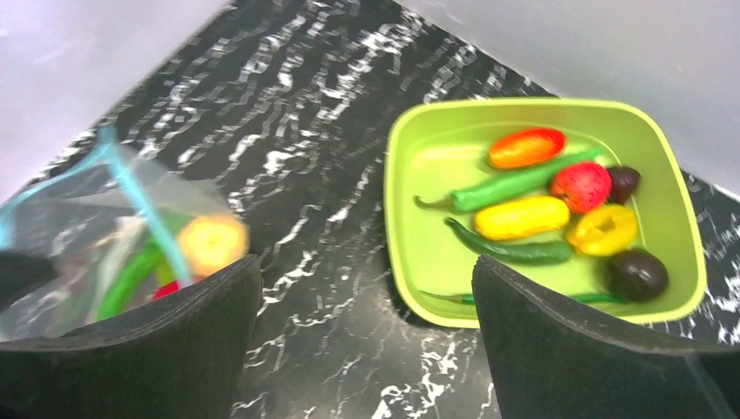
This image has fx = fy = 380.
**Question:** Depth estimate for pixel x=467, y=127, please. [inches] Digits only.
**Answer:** 20.4

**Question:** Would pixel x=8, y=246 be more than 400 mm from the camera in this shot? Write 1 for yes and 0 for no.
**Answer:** 0

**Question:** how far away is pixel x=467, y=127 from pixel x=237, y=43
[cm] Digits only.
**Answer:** 39.3

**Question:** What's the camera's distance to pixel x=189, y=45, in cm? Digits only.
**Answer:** 60.7

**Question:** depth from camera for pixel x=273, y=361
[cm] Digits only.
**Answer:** 46.0

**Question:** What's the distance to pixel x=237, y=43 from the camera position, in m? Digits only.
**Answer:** 0.610

